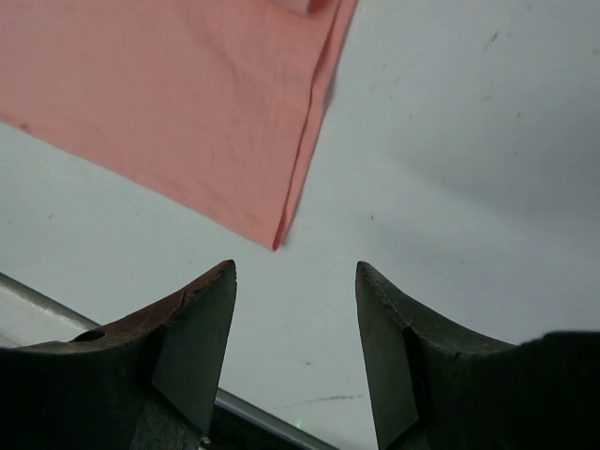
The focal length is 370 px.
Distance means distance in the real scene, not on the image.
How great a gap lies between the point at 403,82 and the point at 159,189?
0.20m

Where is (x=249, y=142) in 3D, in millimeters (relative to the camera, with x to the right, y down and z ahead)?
(-40, -56, 254)

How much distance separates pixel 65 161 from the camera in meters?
0.31

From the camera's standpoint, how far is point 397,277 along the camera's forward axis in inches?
10.62

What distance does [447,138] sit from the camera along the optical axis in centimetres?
22.0

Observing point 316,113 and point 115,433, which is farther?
point 316,113

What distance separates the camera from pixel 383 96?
220mm

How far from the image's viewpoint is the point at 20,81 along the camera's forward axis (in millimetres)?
284

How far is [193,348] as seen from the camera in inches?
3.73

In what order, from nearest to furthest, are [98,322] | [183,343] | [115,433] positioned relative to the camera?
[115,433], [183,343], [98,322]

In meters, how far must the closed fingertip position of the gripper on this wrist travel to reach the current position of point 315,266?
0.14

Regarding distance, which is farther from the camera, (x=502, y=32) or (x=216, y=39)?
(x=216, y=39)

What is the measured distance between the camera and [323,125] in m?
0.24

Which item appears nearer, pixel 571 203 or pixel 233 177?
pixel 571 203

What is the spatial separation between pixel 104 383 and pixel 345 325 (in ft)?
0.86

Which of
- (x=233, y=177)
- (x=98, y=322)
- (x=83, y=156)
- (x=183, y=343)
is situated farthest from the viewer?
(x=98, y=322)

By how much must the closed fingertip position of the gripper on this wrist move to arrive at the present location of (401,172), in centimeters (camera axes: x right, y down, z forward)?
(6.6, -5.1, 8.7)

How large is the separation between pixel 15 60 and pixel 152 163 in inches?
5.04

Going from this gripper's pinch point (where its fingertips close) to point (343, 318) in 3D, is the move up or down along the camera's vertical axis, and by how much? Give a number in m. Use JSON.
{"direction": "down", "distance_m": 0.059}

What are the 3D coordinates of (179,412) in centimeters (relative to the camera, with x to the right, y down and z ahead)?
(-3.0, 4.4, 8.5)

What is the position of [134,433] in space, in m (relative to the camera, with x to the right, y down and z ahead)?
(-0.033, 0.040, 0.069)

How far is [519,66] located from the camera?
19.5 centimetres

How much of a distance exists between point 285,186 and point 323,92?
2.71 inches

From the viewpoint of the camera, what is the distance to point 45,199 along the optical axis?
1.097 feet

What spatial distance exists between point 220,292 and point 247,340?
23.6cm

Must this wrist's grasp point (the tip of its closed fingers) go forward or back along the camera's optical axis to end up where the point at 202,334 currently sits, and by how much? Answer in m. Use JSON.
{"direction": "back", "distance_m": 0.047}

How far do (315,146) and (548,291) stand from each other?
0.599ft
